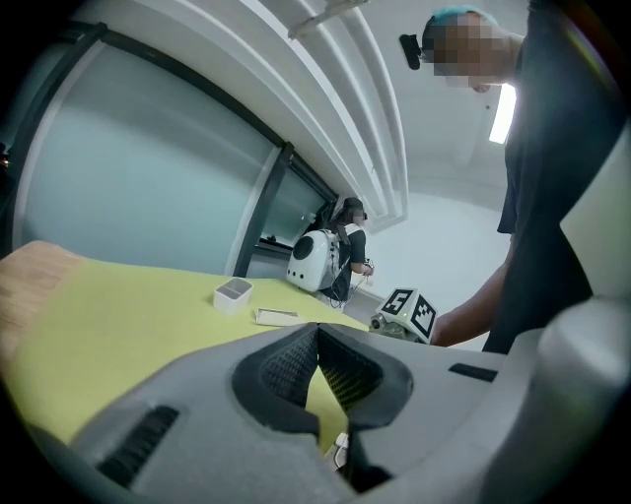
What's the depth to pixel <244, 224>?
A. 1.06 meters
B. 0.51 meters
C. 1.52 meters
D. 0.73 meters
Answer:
A.
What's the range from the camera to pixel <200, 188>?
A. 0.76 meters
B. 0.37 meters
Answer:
A.
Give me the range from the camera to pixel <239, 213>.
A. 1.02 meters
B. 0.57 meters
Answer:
A.
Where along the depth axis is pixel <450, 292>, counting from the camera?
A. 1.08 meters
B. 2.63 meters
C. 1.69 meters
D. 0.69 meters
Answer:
C.
